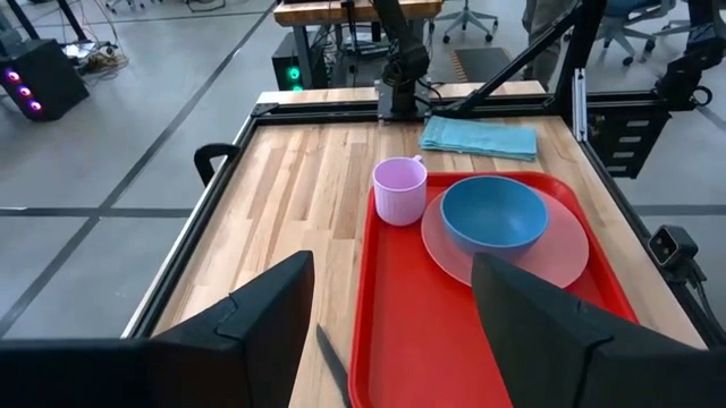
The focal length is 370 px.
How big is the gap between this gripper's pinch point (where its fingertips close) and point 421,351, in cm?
40.6

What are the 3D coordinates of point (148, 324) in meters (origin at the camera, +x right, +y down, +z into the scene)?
(-0.308, 0.167, 0.517)

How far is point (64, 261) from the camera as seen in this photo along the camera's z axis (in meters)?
1.779

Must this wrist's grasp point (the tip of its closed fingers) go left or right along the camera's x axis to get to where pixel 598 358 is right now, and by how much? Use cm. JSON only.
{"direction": "right", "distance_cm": 2.7}

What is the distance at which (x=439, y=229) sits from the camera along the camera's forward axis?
600mm

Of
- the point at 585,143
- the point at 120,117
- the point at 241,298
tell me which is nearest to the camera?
the point at 241,298

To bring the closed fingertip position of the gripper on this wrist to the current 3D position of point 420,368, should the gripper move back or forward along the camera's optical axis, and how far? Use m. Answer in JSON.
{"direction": "forward", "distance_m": 0.348}

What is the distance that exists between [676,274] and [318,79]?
6.884ft

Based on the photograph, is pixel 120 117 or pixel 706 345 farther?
pixel 120 117

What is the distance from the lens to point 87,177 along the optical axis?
7.397ft

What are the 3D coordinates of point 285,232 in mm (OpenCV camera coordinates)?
(-141, 46, 649)

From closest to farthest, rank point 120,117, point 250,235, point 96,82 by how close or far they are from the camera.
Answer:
1. point 250,235
2. point 120,117
3. point 96,82

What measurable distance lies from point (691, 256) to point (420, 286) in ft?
1.209

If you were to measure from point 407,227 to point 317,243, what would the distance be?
15.7 cm

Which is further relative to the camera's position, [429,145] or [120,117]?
[120,117]

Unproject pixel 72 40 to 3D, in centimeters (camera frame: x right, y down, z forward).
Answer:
(-290.0, -164.9, 359.1)

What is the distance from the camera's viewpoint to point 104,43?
3.512 metres

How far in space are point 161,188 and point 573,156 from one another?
212.7cm

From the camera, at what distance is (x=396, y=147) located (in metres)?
0.815

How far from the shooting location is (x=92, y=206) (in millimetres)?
2059

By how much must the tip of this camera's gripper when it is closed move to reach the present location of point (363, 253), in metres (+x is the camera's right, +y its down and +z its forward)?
(-0.013, 0.052, 0.457)

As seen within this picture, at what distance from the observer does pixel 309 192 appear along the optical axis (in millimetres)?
726

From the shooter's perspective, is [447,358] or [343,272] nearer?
[447,358]

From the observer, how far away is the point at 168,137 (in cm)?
251.7

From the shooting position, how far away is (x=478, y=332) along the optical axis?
1.600ft

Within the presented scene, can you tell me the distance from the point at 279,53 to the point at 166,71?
69.53 inches

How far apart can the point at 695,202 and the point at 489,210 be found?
1.809 metres
